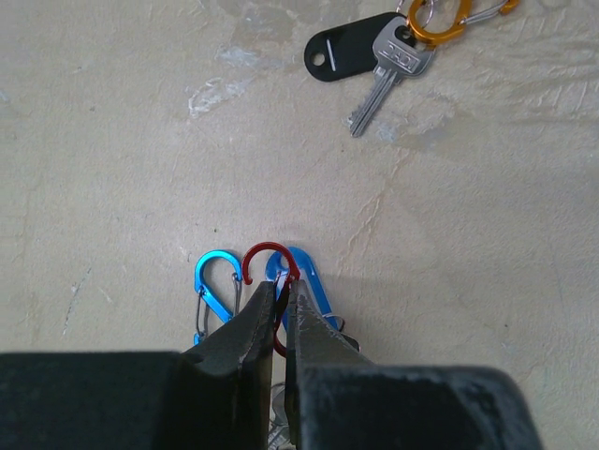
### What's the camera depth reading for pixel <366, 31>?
15.8 cm

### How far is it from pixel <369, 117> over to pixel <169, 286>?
12.0 cm

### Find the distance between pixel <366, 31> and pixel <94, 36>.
13.5 cm

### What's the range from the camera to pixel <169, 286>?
17.2 cm

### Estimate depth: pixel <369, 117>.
15.8 cm

